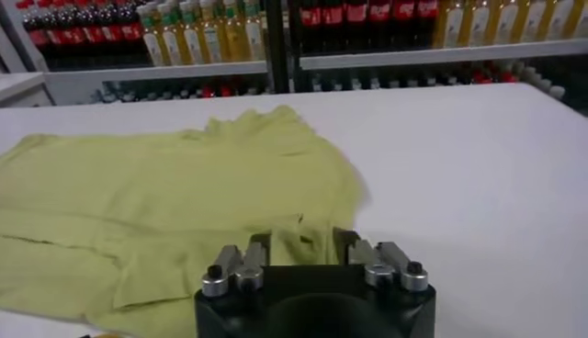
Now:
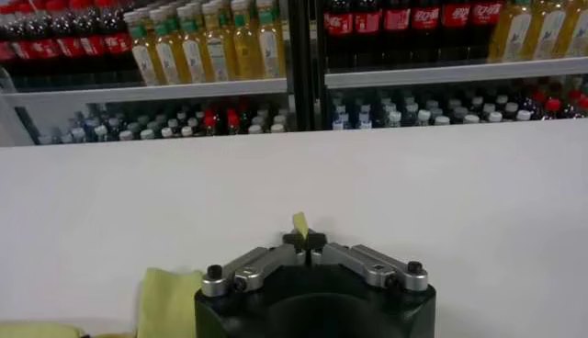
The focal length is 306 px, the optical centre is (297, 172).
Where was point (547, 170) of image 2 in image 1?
[393, 114]
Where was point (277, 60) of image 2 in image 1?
[261, 45]
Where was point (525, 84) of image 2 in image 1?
[472, 67]
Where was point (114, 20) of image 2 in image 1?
[128, 12]
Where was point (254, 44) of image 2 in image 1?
[242, 32]
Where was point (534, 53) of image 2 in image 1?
[468, 41]
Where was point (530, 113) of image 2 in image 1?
hidden
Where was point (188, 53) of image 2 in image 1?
[189, 40]
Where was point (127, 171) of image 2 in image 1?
[147, 117]
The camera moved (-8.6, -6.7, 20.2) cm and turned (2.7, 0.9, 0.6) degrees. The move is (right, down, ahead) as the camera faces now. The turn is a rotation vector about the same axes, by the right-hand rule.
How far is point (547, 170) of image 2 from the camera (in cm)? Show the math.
Match in image 1: (393, 114)
Lens distortion: small
Without the rotation = (393, 114) rotated by (-2.7, -0.9, -0.6) degrees = (386, 128)
Shift in x = 386 - 547 = -161 px
Pixels from centre = 386 - 297 = 89 px
Depth = (focal length * move right - pixels from centre * move ahead) / shift = (306 * (-8.6) - 89 * 20.2) / (-161) = (-2631.6 - 1797.8) / (-161) = -4429.4 / (-161) = 27.5 cm
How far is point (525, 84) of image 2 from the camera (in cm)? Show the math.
Match in image 1: (472, 67)
Lens distortion: small
Without the rotation = (472, 67) rotated by (-2.7, -0.9, -0.6) degrees = (462, 82)
Shift in x = 462 - 525 = -63 px
Pixels from centre = 462 - 297 = 165 px
Depth = (focal length * move right - pixels from centre * move ahead) / shift = (306 * (-8.6) - 165 * 20.2) / (-63) = (-2631.6 - 3333) / (-63) = -5964.6 / (-63) = 94.7 cm
